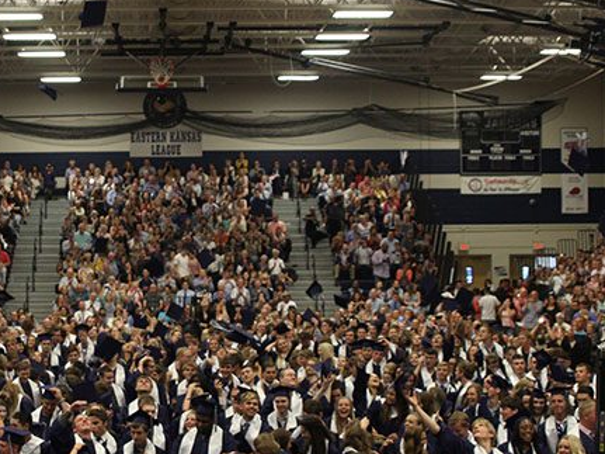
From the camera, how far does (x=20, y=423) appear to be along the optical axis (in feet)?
33.3

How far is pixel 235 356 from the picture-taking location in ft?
47.3

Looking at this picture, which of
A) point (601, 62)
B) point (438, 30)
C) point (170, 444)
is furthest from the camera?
point (438, 30)

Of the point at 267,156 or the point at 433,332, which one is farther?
the point at 267,156

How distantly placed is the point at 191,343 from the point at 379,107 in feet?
56.7

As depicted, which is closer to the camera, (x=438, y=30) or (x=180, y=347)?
(x=180, y=347)

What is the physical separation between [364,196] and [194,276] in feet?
23.8

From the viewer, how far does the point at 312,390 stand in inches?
488

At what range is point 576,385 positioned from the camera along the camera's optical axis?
1300 cm

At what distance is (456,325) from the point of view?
1880 centimetres

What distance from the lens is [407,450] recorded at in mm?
9689

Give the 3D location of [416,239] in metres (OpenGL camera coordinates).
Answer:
(2.95, -0.32, -29.62)

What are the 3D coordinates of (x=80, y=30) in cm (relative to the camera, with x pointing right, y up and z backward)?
(-544, 484, -2673)

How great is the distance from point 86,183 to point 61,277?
5059 millimetres

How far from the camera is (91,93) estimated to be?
34008 millimetres

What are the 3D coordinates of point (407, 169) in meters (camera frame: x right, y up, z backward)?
(3.21, 1.78, -34.73)

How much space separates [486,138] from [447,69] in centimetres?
303

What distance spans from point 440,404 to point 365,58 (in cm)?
2241

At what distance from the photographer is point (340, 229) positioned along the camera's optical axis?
2993 centimetres

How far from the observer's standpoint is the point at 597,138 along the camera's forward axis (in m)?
36.0

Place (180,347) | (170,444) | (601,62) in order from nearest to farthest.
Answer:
1. (170,444)
2. (180,347)
3. (601,62)

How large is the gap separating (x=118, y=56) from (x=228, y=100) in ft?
16.8

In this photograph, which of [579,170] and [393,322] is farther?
[579,170]
